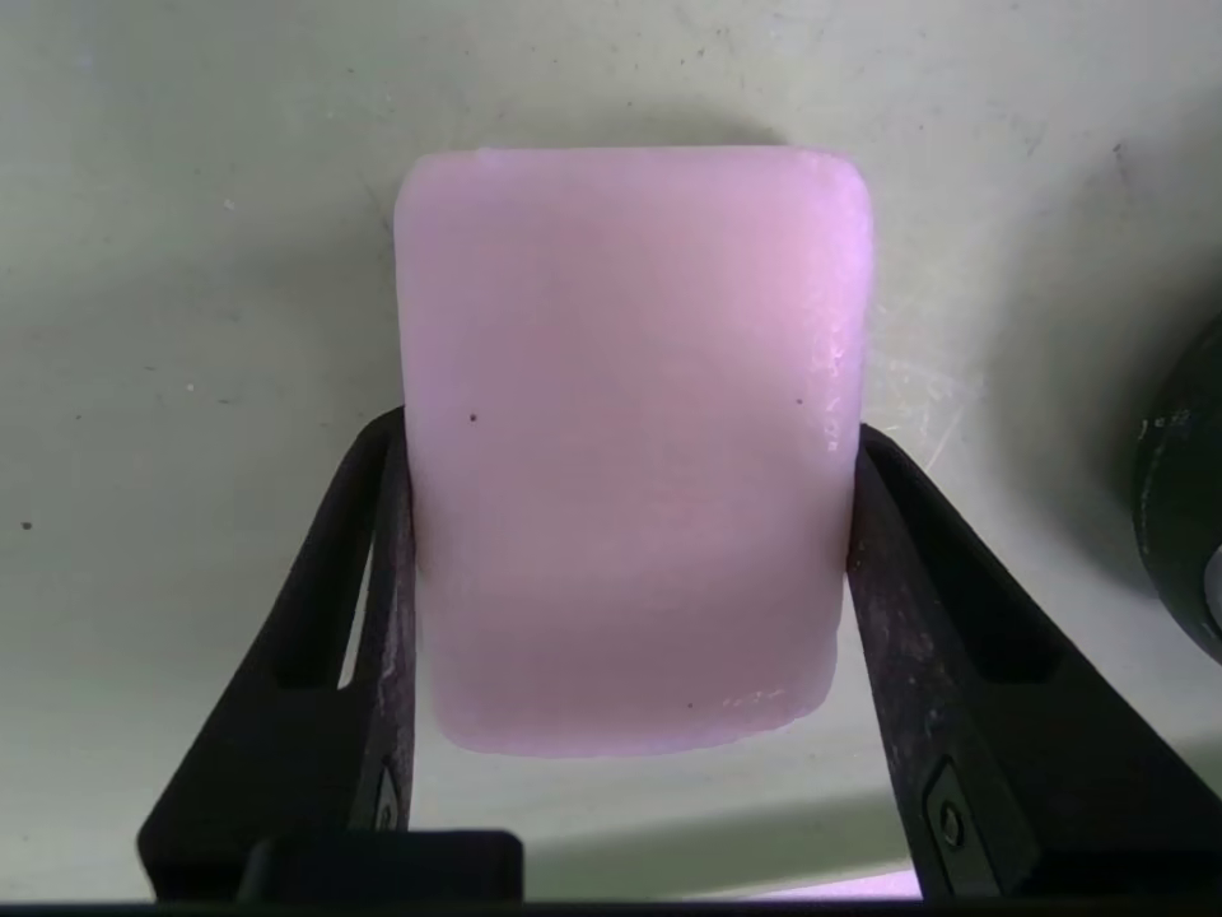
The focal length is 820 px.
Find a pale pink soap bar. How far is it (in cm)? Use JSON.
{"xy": [637, 282], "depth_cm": 10.7}
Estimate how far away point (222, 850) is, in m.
0.068
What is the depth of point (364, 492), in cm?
11.2
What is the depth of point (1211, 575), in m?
0.112
